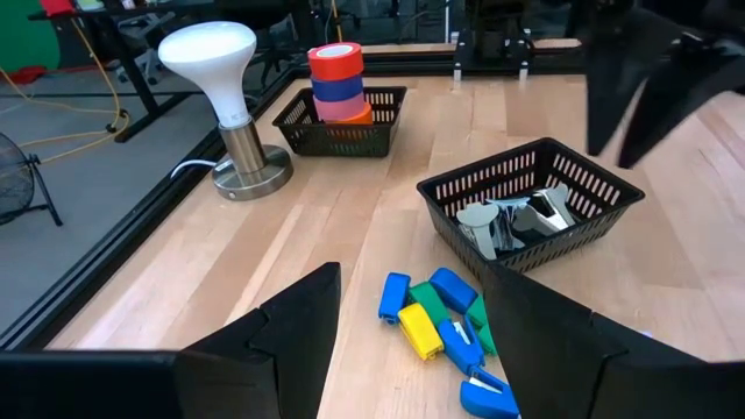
(1) Looking across the image horizontally, which side of the gripper fingers is the black basket seen at x=317, y=139 on?
Solution: left
(2) Say right or left: where are the gripper jaws relative to the tape in the photo?
Solution: right
(3) To get the tape to the black basket seen at x=317, y=139, which way does it have to go in the frame: down or up?
Solution: down
